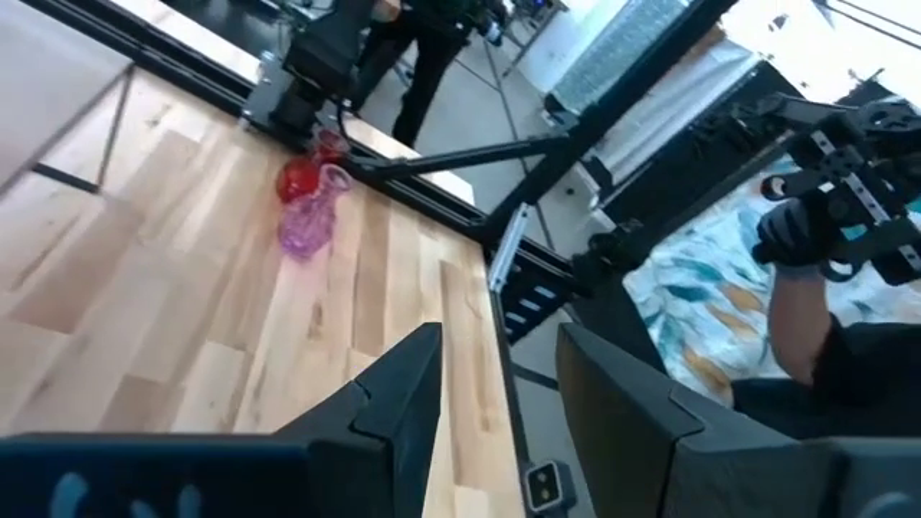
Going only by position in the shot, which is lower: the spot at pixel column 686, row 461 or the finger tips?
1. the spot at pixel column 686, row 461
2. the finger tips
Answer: 1
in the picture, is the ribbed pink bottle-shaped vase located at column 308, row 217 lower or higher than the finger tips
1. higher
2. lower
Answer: 1
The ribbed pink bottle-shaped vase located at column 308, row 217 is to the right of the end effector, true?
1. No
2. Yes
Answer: 1
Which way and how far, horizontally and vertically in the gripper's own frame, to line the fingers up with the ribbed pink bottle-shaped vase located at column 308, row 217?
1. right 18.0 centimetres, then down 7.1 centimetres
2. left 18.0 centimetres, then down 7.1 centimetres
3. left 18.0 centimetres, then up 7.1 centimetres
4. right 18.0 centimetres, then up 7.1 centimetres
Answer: 2
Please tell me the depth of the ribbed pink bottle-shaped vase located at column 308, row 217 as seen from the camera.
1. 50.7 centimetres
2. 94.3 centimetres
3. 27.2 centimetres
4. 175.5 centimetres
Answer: 1
